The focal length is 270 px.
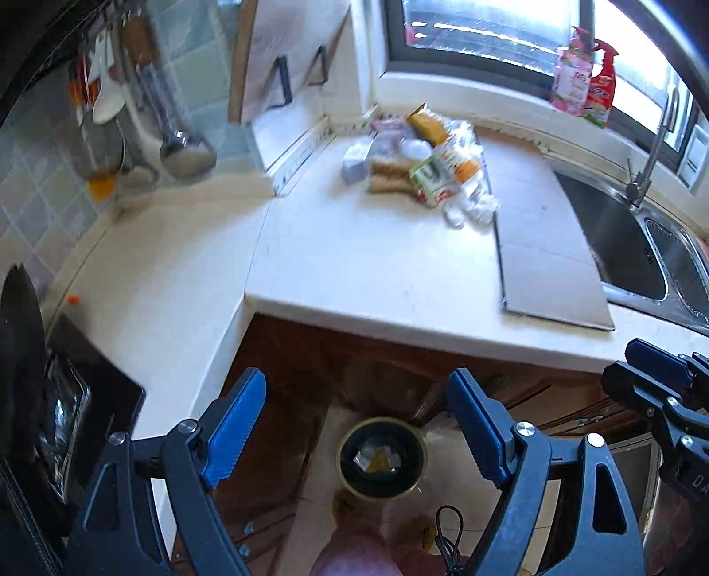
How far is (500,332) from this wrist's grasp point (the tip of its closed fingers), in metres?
0.187

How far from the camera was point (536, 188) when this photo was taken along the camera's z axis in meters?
0.365

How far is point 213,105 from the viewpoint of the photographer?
0.920ft

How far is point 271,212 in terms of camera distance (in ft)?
1.256

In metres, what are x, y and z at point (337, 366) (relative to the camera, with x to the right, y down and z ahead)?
(-0.028, 0.117, 0.478)

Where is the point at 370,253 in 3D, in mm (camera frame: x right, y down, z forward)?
(21, -55, 316)

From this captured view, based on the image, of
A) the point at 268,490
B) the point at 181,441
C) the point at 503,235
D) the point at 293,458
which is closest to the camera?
the point at 181,441

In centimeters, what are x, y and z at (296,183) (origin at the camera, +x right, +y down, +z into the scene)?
(-9.5, -19.6, 42.1)

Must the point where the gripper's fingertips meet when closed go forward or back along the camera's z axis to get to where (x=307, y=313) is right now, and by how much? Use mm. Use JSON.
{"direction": "forward", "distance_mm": 162}

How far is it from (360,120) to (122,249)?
57.7cm

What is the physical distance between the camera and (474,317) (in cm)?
25.7

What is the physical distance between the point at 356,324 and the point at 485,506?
0.906m

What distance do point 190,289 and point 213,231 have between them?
11.0 cm

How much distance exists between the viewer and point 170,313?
29.9 cm

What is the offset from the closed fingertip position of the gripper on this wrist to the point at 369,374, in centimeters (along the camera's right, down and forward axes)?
(2.9, 9.3, 33.1)

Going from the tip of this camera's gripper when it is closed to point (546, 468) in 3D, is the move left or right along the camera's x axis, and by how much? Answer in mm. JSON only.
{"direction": "right", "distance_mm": 54}

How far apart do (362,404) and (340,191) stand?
0.577 meters

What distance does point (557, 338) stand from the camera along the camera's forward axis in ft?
0.758

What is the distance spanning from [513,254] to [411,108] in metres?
0.474

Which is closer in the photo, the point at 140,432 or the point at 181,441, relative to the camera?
the point at 181,441

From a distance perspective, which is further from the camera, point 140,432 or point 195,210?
point 195,210

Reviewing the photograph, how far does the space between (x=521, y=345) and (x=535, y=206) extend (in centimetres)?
24.3

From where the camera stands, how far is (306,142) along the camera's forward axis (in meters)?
0.453

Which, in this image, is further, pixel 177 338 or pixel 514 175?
pixel 514 175

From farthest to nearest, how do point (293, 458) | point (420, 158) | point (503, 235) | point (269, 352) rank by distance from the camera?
point (293, 458) → point (269, 352) → point (420, 158) → point (503, 235)

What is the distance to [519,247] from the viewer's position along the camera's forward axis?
0.294 m

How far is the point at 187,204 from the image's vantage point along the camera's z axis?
1.450 feet
